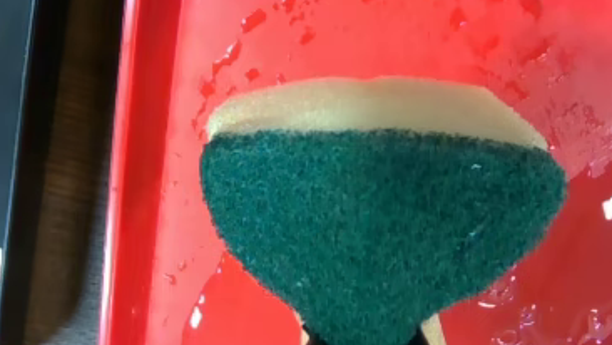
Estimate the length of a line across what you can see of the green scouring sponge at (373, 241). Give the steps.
True size ~ 4.4 cm
Edge pixels: (278, 296), (546, 144)
Size in pixels = sqrt((546 - 278)**2 + (296 - 144)**2) = 308 px
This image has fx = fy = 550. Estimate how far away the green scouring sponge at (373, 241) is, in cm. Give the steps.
Distance = focal length * true size / size in pixels = 550 * 4.4 / 308 = 7.9 cm
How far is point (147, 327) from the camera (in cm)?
20.9
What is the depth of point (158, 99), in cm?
17.9
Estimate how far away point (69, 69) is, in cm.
17.8
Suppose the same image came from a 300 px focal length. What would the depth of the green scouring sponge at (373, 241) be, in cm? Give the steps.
Distance = focal length * true size / size in pixels = 300 * 4.4 / 308 = 4.3 cm
